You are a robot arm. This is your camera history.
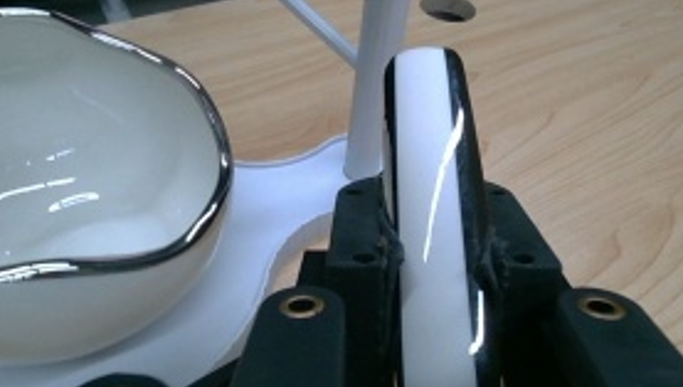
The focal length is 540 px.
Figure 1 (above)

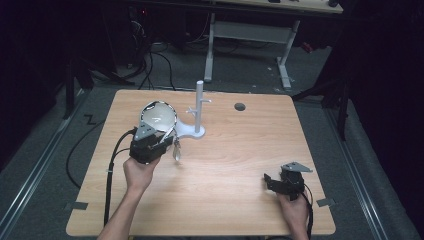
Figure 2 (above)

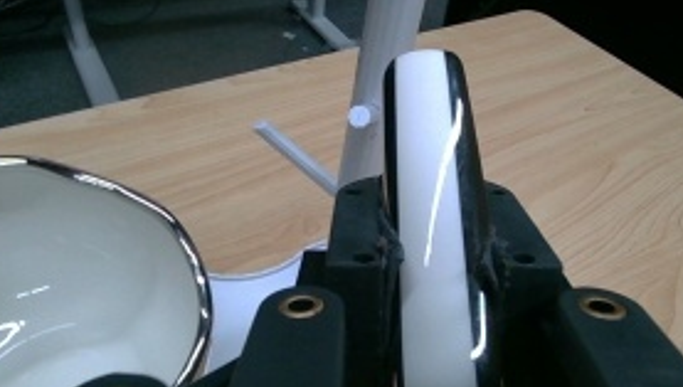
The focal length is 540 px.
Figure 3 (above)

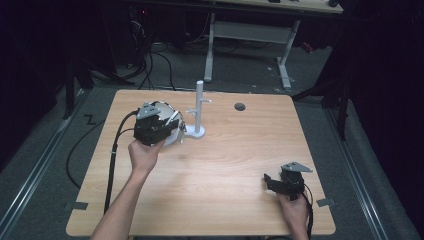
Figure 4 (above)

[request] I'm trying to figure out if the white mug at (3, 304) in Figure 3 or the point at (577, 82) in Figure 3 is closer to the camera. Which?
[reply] the white mug at (3, 304) in Figure 3
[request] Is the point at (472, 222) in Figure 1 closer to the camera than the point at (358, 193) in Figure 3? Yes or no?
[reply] yes
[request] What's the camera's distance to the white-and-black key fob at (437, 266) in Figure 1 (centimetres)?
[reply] ~8 cm
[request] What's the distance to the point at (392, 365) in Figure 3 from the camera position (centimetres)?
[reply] ~8 cm
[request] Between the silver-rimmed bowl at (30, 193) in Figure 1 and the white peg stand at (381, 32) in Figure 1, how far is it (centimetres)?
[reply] ~17 cm
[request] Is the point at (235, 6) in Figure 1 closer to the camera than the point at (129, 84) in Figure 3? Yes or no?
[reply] yes
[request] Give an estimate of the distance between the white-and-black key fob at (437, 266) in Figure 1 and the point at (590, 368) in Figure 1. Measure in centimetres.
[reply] ~3 cm
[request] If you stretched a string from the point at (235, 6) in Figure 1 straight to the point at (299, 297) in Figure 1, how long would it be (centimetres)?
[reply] ~41 cm
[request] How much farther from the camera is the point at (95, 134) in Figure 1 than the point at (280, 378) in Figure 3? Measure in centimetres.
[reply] 19 cm
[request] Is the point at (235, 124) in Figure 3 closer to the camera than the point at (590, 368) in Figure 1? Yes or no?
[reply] no
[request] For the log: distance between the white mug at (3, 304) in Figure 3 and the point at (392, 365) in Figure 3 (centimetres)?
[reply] ~22 cm
